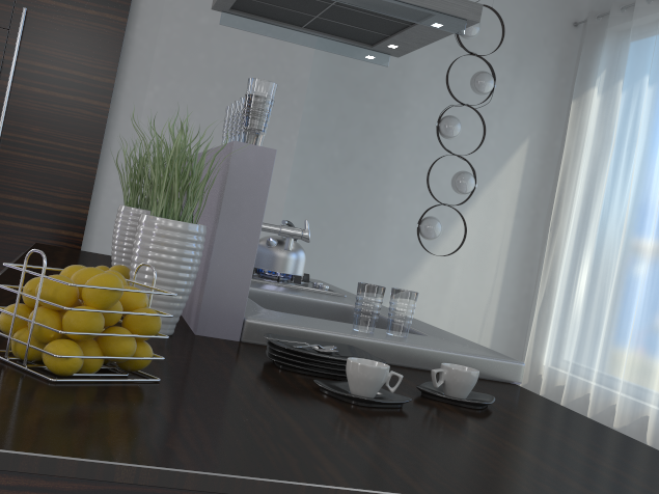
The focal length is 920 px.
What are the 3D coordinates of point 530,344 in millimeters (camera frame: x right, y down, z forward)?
(1464, 705, 6656)

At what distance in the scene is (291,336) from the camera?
2.15 meters

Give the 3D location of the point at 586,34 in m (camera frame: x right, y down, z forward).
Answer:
(1.90, -1.56, 6.66)

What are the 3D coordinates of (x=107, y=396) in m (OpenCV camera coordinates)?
(-0.31, 0.21, 1.29)

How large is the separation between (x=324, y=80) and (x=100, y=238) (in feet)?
6.72

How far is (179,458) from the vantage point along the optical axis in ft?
3.44

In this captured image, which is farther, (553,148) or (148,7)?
(553,148)

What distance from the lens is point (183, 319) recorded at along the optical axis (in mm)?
2340

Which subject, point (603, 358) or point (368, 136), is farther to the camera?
point (368, 136)

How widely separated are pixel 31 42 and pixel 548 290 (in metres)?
3.83

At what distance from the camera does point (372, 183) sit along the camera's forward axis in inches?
260

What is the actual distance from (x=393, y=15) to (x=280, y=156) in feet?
7.48

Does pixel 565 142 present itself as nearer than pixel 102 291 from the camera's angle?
No

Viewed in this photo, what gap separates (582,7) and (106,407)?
21.2 feet

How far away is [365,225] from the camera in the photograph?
662 cm

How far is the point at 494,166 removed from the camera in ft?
22.4

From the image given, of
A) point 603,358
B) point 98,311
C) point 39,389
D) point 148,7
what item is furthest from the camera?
point 603,358

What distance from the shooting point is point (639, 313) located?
5429mm

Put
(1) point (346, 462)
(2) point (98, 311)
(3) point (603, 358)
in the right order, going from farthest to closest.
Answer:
1. (3) point (603, 358)
2. (2) point (98, 311)
3. (1) point (346, 462)

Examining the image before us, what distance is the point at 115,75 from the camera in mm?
5240

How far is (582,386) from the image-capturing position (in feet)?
19.6

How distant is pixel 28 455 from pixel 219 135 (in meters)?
4.60

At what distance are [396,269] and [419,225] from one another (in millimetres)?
760
